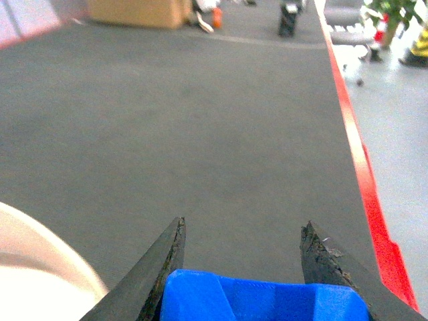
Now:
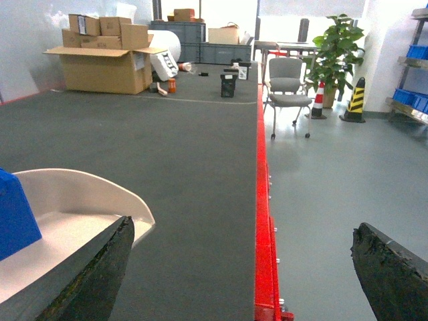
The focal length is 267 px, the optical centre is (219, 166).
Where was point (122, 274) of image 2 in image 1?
on the gripper
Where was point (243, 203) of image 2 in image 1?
[348, 215]
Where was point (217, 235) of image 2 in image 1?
hidden
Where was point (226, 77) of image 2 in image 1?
[288, 9]
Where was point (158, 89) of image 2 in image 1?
[199, 22]
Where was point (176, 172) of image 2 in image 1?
[244, 152]
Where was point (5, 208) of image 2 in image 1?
out of view
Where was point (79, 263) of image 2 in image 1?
on the gripper
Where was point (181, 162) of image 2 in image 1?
[248, 137]
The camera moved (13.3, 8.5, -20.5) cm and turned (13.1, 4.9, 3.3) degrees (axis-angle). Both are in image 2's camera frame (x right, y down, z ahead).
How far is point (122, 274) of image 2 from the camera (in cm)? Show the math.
Same point in image 1: it moves with the camera, so can't triangulate
Estimated depth ~ 9.1 cm
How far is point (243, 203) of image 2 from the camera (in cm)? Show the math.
Same point in image 1: (348, 215)
Lens distortion: small
Corrected for the turn = (348, 215) rotated by (-13.1, -4.9, -3.3) degrees = (333, 271)
Disparity in x = 333 - 243 = 90 px
Pixels from centre = 333 - 219 = 114 px
Depth = (focal length * move right - pixels from centre * move ahead) / disparity = (267 * 13.3 - 114 * (-20.5)) / 90 = (3551.1 - (-2337)) / 90 = 5888.1 / 90 = 65.4 cm
